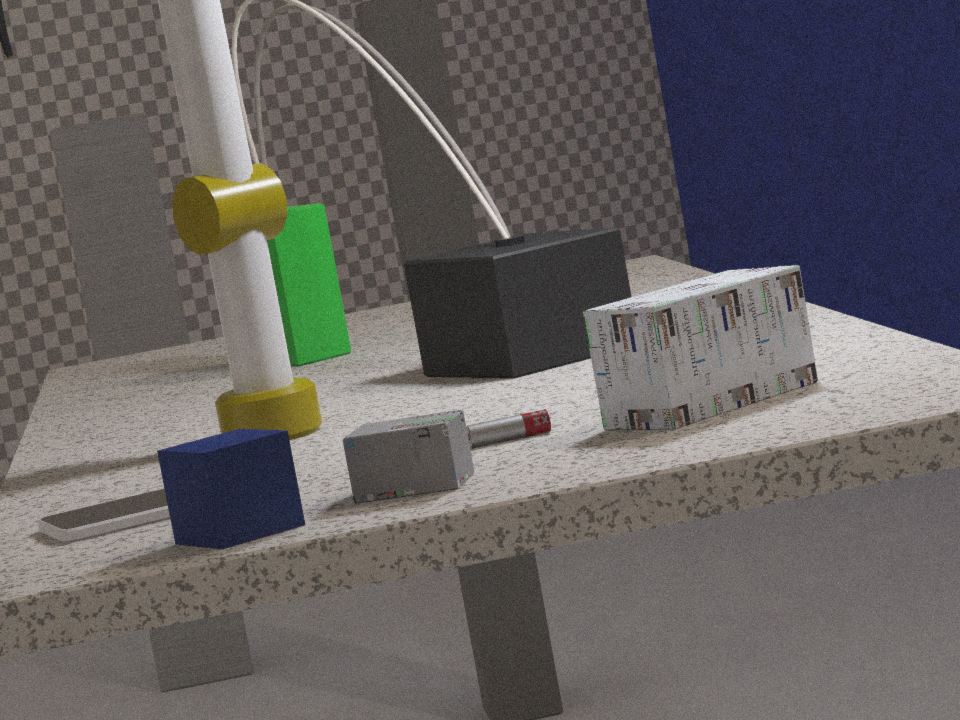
In this image, the depth of the box at <700, 348> is roughly 1.5 meters.
Taking depth into account, the cube at <231, 488> and the box at <700, 348> are 0.3 meters apart.
